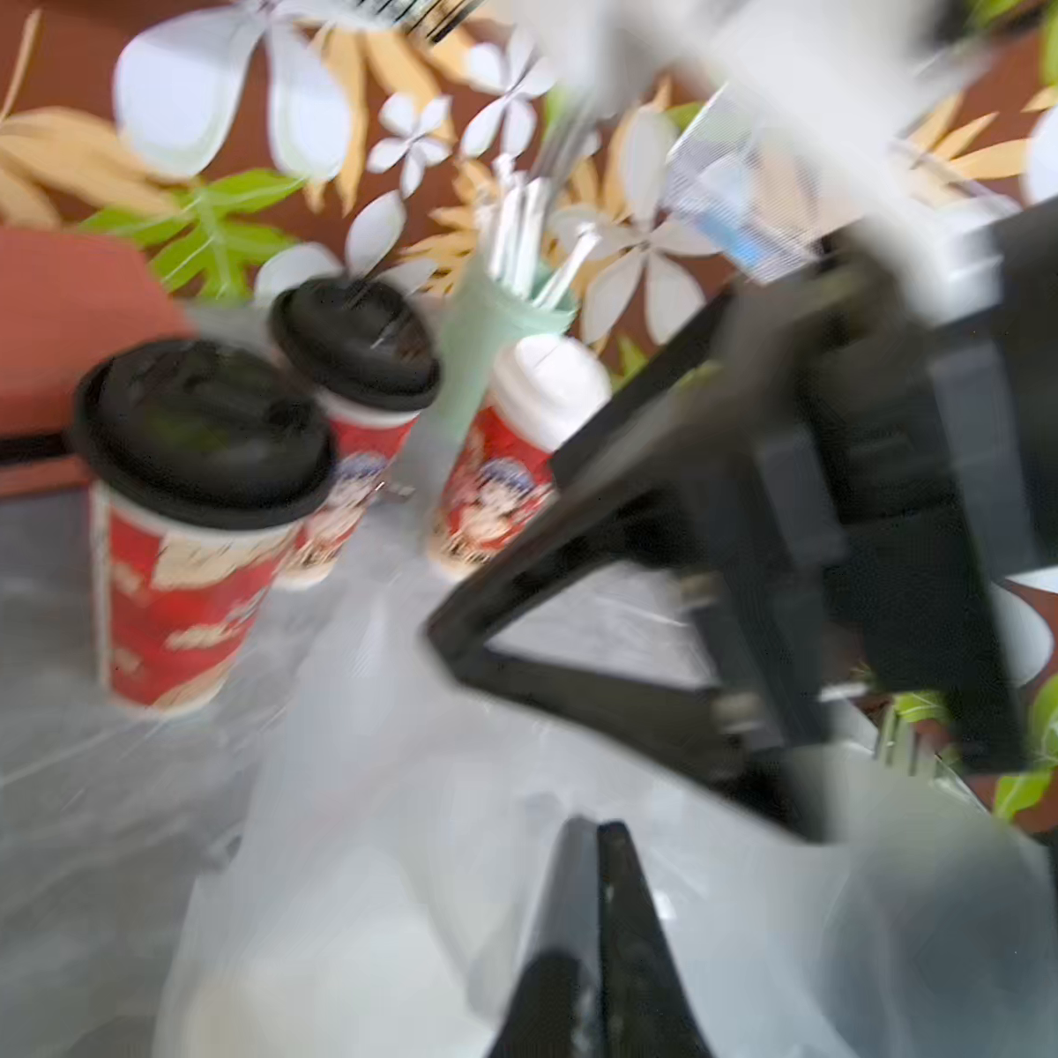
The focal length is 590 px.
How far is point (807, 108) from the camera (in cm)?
8.2
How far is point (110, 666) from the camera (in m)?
0.281
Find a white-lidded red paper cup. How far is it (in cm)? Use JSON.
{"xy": [546, 391], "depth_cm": 36.8}
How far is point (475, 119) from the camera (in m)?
0.630
